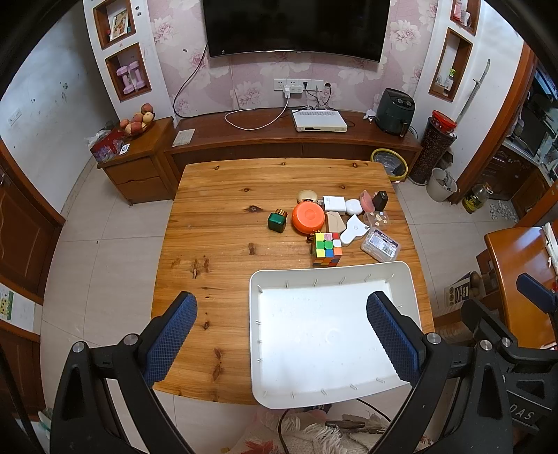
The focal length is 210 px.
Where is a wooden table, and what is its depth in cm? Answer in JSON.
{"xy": [223, 224], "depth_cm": 51.1}
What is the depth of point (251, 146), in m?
1.197
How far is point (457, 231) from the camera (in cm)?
125.6
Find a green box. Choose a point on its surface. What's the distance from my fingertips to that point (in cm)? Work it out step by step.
Where the fingertips would meet: pixel (279, 289), depth ≈ 13.1 cm
Green box: pixel (277, 221), depth ≈ 47.3 cm
Ahead = object depth - fingertip depth = 47.3 - 13.1 = 34.2 cm
Right of the fingertips ≈ -0.5 cm
Down from the fingertips ≈ -6.1 cm
Distance = √(ahead² + right² + down²) = √(34.2² + (-0.5)² + (-6.1)²) = 34.7 cm
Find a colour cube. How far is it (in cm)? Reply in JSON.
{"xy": [327, 249], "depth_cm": 42.0}
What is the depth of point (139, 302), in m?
1.001
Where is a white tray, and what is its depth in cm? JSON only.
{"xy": [412, 290], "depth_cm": 34.8}
